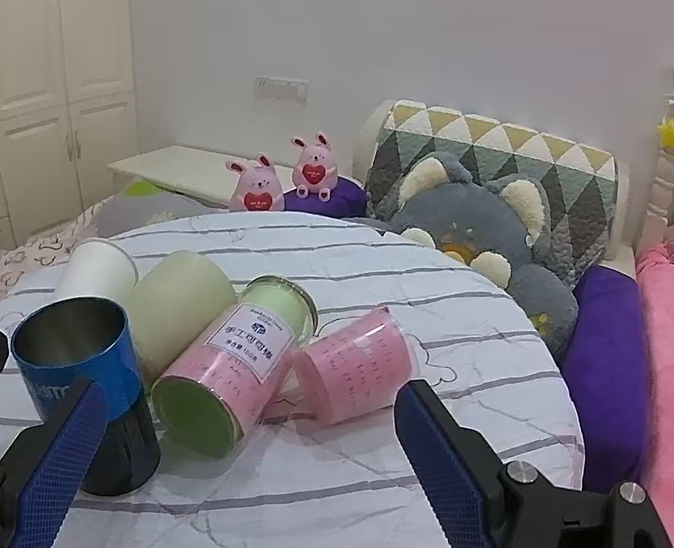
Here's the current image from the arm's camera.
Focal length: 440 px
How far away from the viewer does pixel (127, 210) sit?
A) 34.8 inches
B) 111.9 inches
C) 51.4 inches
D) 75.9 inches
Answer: C
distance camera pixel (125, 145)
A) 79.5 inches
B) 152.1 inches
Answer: A
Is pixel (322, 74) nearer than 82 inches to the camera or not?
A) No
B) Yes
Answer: B
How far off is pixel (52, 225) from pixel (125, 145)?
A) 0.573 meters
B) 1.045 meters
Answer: A
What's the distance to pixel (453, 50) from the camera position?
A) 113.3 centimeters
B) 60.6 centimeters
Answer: A
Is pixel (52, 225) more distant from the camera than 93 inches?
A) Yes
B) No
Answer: B
